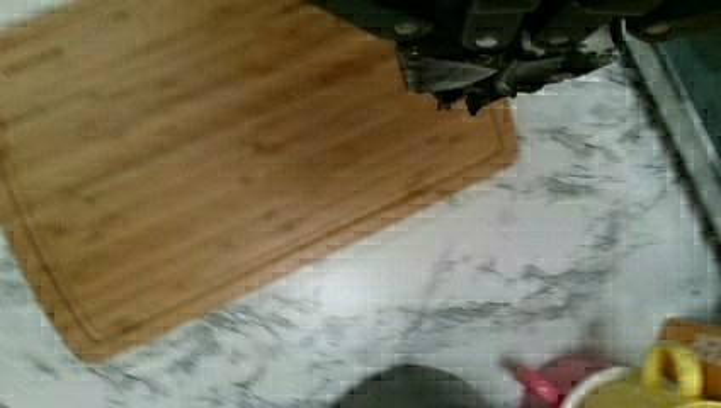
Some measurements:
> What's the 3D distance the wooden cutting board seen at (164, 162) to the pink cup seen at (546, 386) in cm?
34.6
